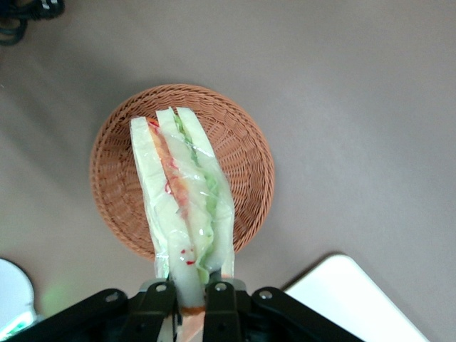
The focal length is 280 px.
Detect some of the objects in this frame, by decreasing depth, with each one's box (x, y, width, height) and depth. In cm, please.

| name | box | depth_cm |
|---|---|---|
| white rectangular board | [285, 254, 143, 88] | 50.8 |
| brown wicker basket | [90, 84, 184, 176] | 46.2 |

